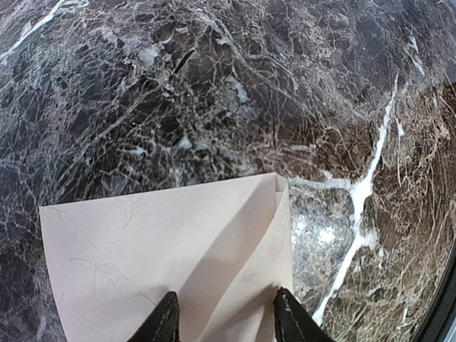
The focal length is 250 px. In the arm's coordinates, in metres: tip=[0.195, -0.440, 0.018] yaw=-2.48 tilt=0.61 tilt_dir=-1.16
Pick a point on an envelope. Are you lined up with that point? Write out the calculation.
Envelope: at (209, 242)
Going straight down, the gripper lands at: (225, 298)
Gap right in the image ≈ -0.006 m
Gap up in the image ≈ 0.025 m
Image right, in the arm's axes = (cos(yaw), sin(yaw)) = (cos(-2.48), sin(-2.48)) = (-0.789, -0.614)
Image up, in the arm's axes = (-sin(yaw), cos(yaw)) = (0.614, -0.789)
Move = gap right · image right + gap up · image up = -0.006 · (-0.789, -0.614) + 0.025 · (0.614, -0.789) = (0.020, -0.016) m
Goal = tip + move = (0.195, -0.440) + (0.020, -0.016) = (0.215, -0.456) m
Length of the move = √(0.020² + (-0.016)²) = 0.026 m
Lined up (within 0.02 m)? 0.026 ≥ 0.02, so no
